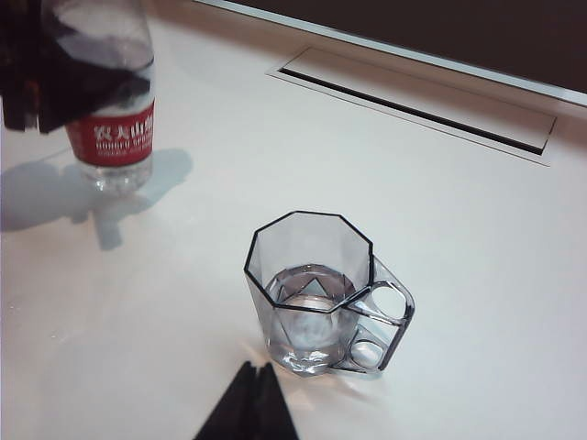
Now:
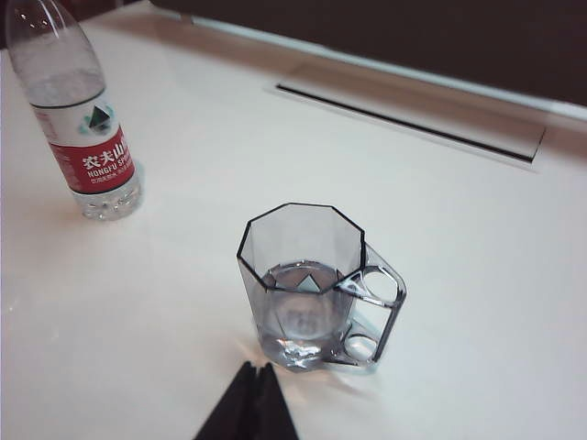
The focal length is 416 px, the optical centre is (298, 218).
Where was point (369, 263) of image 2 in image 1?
[377, 278]
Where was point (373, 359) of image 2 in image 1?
[380, 368]
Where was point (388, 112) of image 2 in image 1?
[394, 98]
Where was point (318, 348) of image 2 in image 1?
[325, 354]
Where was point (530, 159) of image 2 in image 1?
[540, 152]
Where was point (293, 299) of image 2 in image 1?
[299, 313]
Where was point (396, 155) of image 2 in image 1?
[402, 146]
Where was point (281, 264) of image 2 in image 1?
[287, 268]
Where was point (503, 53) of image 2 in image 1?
[515, 38]
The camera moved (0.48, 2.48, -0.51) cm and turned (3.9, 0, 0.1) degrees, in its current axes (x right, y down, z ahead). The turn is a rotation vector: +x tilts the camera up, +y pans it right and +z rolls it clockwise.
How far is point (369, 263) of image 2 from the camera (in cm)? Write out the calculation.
In image 1: (377, 278)
Lens distortion: small
With the camera's turn undone = (377, 278) rotated by (-3.9, 0, -0.1) degrees = (378, 307)
Shift in y = 307 − 263 = 44 px
Pixels from centre = 307 − 218 = 89 px
Depth = (focal length × move down − pixels from centre × move ahead) ÷ shift = (416 × 2.48 − 89 × (-0.51)) ÷ 44 = (1031.68 − (-45.39)) ÷ 44 = 1077.07 ÷ 44 = 24.5 cm
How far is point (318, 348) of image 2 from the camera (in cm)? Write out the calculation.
In image 1: (325, 354)
Lens distortion: small
With the camera's turn undone = (325, 354) rotated by (-3.9, 0, -0.1) degrees = (326, 386)
Shift in y = 386 − 348 = 38 px
Pixels from centre = 386 − 218 = 168 px
Depth = (focal length × move down − pixels from centre × move ahead) ÷ shift = (416 × 2.48 − 168 × (-0.51)) ÷ 38 = (1031.68 − (-85.68)) ÷ 38 = 1117.36 ÷ 38 = 29.4 cm
